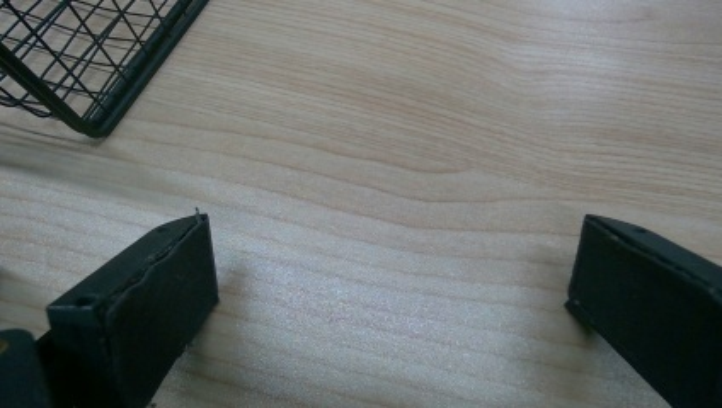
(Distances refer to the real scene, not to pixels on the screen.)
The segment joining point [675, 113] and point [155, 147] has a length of 6.8 inches.
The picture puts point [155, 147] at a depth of 4.7 inches.
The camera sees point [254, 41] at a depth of 5.5 inches.
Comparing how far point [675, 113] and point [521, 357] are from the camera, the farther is point [675, 113].
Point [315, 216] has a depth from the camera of 4.2 inches.
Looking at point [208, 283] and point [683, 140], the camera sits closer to point [208, 283].
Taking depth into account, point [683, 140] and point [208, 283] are 5.9 inches apart.
